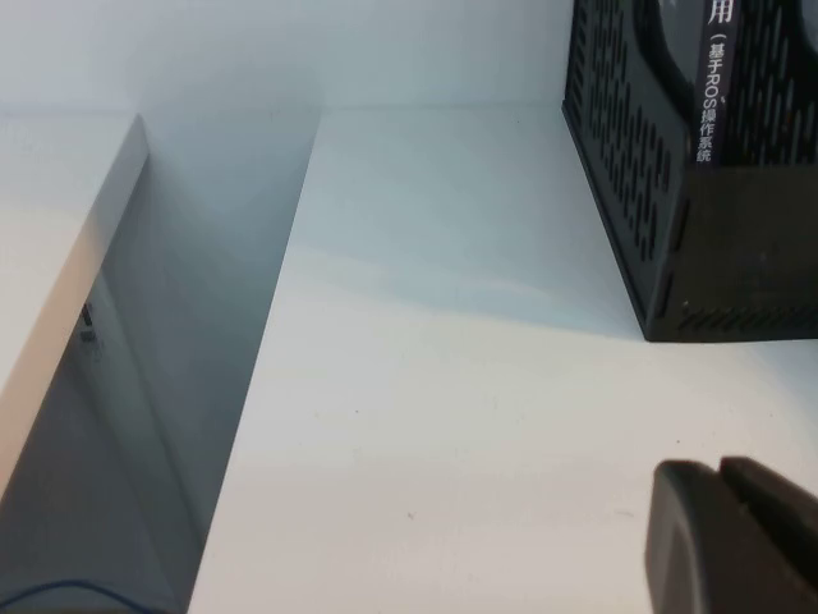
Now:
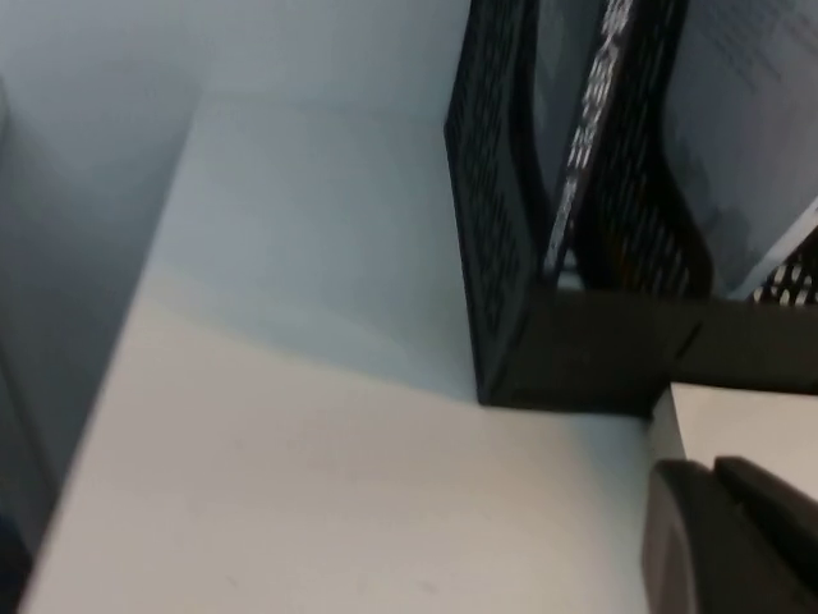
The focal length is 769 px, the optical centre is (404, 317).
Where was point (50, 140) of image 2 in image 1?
[185, 180]
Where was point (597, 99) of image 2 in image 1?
out of view
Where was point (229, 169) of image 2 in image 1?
[351, 167]
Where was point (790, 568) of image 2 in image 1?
on the gripper
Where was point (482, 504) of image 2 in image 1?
[664, 432]
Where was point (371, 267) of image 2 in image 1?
[503, 231]
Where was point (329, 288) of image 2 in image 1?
[462, 252]
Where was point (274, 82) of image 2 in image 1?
[387, 87]
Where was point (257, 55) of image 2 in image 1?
[368, 62]
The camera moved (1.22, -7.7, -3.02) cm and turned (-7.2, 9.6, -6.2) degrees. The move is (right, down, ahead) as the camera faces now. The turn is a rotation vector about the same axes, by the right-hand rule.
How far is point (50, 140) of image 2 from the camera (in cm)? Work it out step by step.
In image 1: (185, 180)
Lens distortion: small
With the camera's turn undone = (185, 180) rotated by (7.2, -9.6, 6.2) degrees = (51, 32)
Shift in y = 32 - 140 = -108 px
Pixels from centre = 32 - 317 = -285 px
Depth = (focal length · move down - pixels from centre · move ahead) / shift = (769 · (-7.7) - (-285) · (-3.02)) / (-108) = (-5921.3 - 860.7) / (-108) = -6782 / (-108) = 62.8 cm
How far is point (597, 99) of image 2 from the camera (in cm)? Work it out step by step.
In image 1: out of view, so can't triangulate
Depth by eye ≈ 31.6 cm
